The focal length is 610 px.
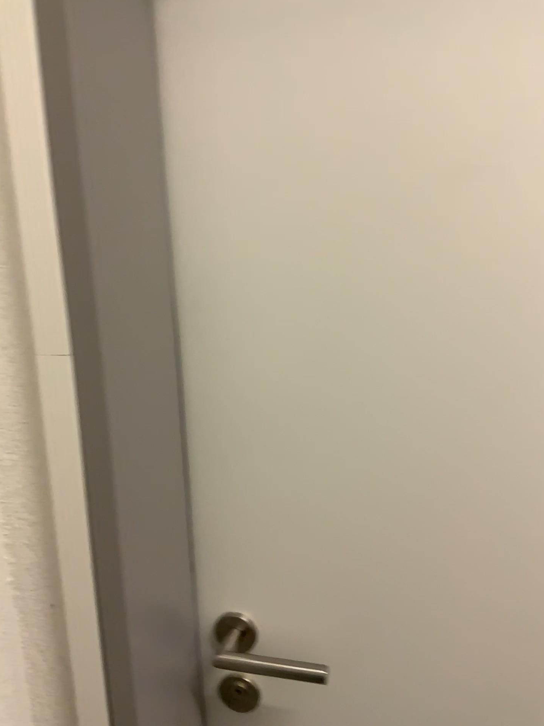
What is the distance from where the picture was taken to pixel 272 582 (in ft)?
2.40

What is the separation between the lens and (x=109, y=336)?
550mm

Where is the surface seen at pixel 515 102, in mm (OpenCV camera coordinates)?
(220, -236, 550)

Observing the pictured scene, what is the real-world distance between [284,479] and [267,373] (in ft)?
0.41

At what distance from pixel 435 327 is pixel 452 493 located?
0.58 feet

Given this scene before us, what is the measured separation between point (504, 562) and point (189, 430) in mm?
372

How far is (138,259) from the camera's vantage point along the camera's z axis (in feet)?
1.98

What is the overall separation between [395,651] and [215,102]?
2.09 feet

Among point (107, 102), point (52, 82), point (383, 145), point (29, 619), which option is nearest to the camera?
point (52, 82)

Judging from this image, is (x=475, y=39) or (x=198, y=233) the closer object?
(x=475, y=39)

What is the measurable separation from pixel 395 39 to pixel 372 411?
1.19 feet

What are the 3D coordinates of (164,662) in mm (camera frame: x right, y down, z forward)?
(-123, 343, 705)

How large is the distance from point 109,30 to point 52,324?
261mm

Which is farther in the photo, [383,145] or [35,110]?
[383,145]

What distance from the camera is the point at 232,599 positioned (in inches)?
29.6

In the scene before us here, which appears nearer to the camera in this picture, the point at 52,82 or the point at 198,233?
the point at 52,82

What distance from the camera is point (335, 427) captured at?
0.67 m

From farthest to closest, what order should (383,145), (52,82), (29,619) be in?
1. (29,619)
2. (383,145)
3. (52,82)

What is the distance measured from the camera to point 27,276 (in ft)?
1.79

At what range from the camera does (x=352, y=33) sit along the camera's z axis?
0.57m

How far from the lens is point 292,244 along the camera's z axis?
63 centimetres

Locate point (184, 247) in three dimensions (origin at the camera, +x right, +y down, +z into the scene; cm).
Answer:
(-10, -13, 67)

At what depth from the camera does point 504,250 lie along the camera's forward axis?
0.58 metres
